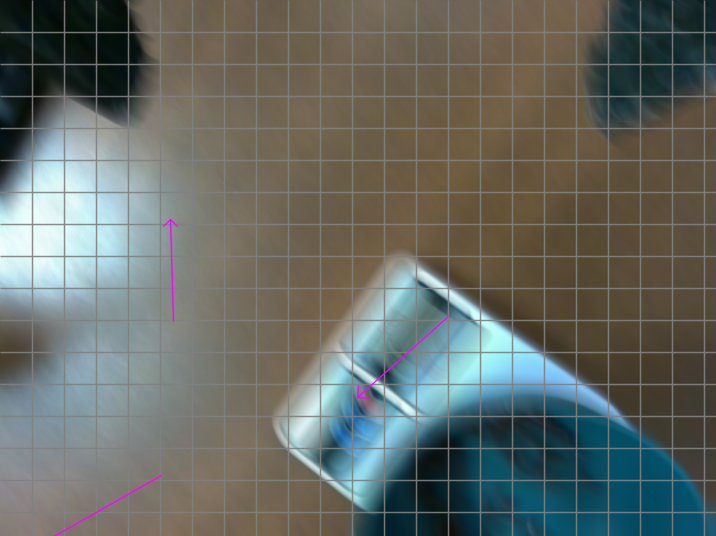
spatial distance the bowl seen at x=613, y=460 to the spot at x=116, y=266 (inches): 13.2
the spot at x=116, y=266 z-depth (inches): 13.2
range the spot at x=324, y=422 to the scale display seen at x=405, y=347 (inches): 2.9
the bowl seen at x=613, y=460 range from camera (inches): 10.7
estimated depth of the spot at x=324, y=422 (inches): 12.6
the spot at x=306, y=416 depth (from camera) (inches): 12.7
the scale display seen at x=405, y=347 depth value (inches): 12.0
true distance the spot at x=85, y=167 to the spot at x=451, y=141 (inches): 9.5
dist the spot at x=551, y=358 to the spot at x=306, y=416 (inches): 6.5
